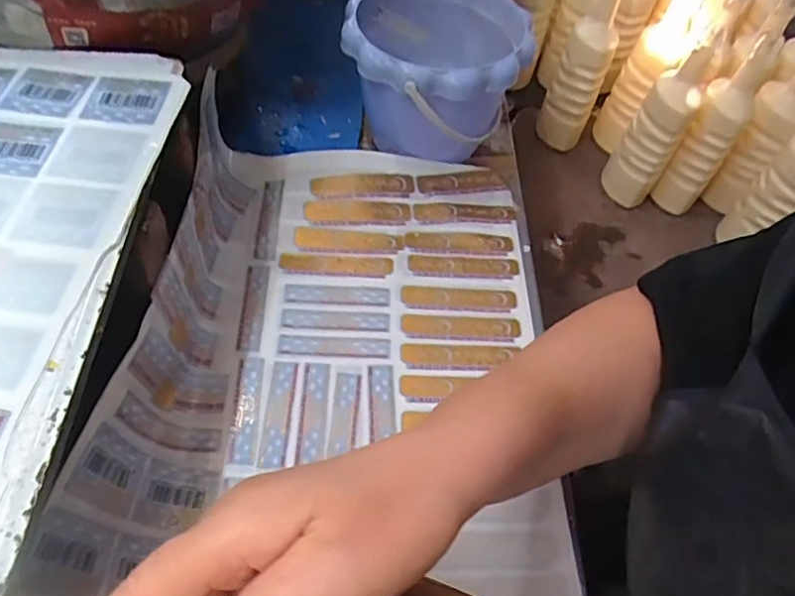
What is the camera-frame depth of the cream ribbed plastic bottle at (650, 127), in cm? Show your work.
Opposite edges: (707, 45), (613, 201)
True size parallel to the image plane ~ 26.5 cm
Apparent size = sqrt((707 - 613)**2 + (201 - 45)**2) = 182 px
Focal length ~ 570 px
Depth = focal length * true size / apparent size = 570 * 26.5 / 182 = 83.0 cm
